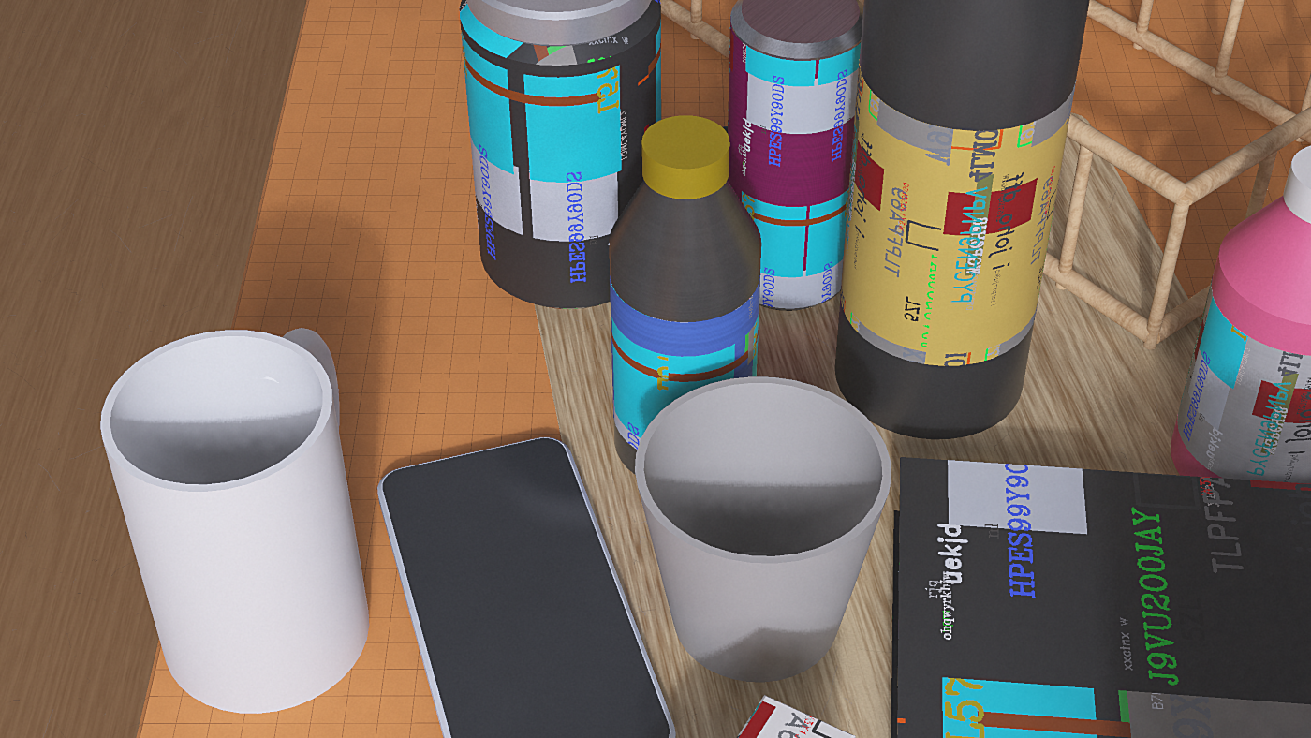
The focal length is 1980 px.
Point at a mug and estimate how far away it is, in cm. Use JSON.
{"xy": [250, 542], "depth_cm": 62.3}
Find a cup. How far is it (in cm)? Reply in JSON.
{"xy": [760, 501], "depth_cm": 71.4}
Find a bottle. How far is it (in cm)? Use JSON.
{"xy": [680, 278], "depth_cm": 68.4}
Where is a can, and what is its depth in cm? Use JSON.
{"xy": [794, 139], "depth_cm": 76.1}
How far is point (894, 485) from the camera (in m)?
0.756
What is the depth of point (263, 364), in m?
0.662
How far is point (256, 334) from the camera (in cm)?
65.5
